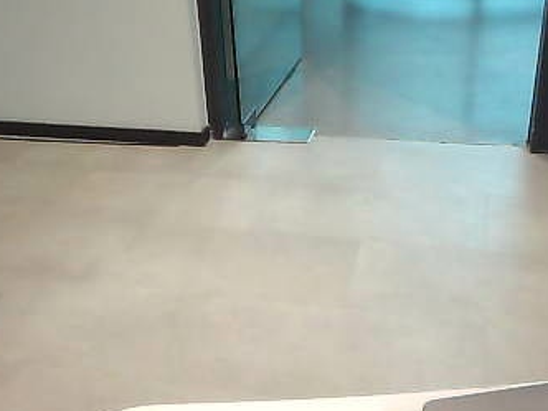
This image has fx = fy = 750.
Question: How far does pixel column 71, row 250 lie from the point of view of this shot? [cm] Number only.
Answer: 204

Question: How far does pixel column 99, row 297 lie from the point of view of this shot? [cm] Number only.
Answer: 182

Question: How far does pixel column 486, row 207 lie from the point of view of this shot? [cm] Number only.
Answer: 213

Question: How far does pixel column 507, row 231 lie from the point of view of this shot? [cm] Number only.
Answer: 200

